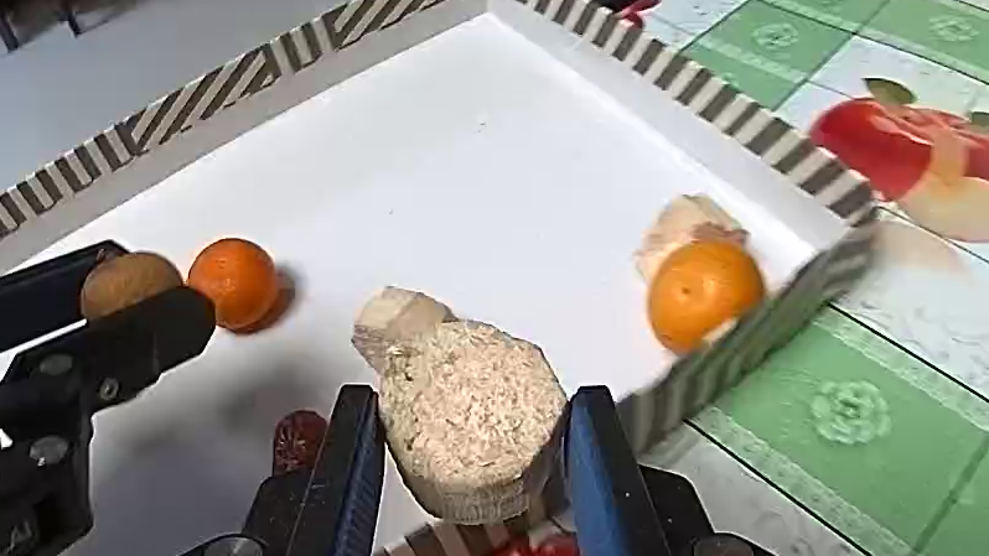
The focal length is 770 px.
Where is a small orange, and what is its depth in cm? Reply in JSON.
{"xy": [704, 285], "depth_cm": 19.3}
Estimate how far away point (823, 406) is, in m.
0.19
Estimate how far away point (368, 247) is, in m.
0.27
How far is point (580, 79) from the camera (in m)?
0.31
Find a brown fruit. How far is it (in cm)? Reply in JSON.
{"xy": [127, 279], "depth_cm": 17.4}
